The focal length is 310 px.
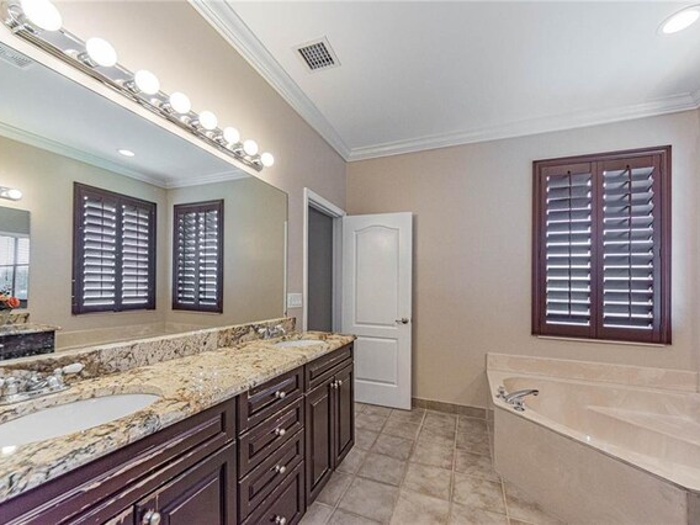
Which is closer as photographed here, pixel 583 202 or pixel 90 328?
pixel 90 328

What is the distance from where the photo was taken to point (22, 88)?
1.06 metres

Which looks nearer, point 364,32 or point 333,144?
point 364,32

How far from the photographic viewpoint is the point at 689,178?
90.8 inches

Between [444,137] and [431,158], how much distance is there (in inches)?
8.8

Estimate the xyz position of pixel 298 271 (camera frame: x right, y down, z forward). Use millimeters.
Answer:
(-395, 73, 2494)

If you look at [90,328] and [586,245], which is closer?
[90,328]

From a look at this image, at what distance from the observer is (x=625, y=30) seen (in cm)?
173

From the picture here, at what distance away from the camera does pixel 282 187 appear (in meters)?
2.33

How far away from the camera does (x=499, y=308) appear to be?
284 centimetres

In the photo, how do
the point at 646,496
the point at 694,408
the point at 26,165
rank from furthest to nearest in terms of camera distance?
the point at 694,408, the point at 646,496, the point at 26,165

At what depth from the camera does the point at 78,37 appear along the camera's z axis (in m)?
1.15

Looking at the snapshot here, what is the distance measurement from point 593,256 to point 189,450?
9.83ft

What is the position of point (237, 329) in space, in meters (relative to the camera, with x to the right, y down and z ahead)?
(-0.67, 0.40, 1.90)

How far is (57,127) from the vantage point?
45.0 inches

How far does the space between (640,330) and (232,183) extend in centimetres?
320

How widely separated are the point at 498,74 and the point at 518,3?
60 cm

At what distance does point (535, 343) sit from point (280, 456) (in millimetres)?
2344

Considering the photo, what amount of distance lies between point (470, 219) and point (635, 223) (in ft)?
4.11

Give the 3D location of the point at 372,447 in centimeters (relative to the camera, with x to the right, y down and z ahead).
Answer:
(18, 140, 236)

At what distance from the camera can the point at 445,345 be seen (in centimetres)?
303

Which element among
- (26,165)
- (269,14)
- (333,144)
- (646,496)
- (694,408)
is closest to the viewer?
(26,165)

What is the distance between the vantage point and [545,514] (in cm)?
168
